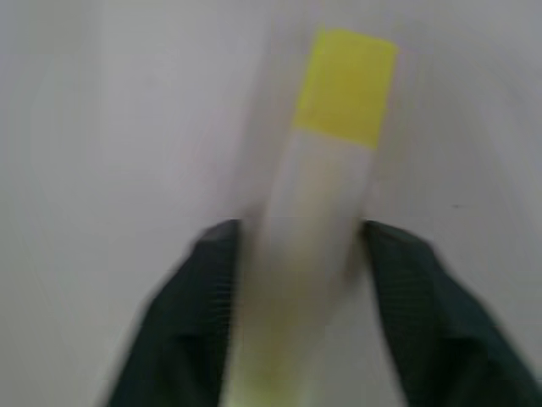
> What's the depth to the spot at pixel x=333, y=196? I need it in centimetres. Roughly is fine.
9 centimetres
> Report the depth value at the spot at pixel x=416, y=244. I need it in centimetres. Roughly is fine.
8 centimetres
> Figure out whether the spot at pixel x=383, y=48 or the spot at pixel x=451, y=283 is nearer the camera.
The spot at pixel x=451, y=283
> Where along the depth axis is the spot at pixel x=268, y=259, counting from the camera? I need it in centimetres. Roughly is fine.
9 centimetres
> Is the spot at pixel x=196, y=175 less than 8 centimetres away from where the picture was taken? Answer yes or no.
No
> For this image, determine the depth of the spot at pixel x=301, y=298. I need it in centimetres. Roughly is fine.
9 centimetres
